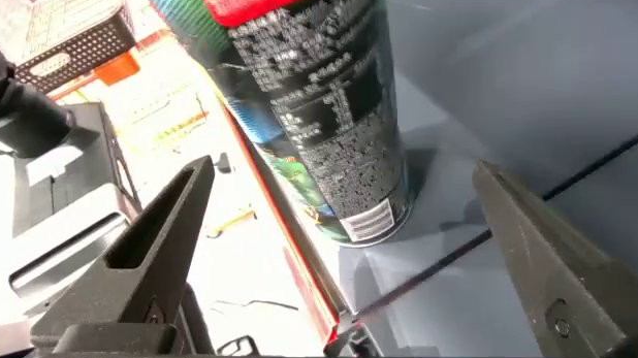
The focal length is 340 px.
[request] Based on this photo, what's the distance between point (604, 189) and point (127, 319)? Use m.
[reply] About 0.230 m.
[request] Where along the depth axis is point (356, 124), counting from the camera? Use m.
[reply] About 0.121 m.
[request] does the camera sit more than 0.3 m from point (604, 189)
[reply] No.
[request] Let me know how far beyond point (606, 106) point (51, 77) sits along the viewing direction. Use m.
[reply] About 0.424 m.
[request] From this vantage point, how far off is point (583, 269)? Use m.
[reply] About 0.072 m.
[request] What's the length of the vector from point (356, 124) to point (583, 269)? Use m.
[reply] About 0.076 m.
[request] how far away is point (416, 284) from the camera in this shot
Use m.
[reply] About 0.185 m.
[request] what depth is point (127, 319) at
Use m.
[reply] About 0.066 m.
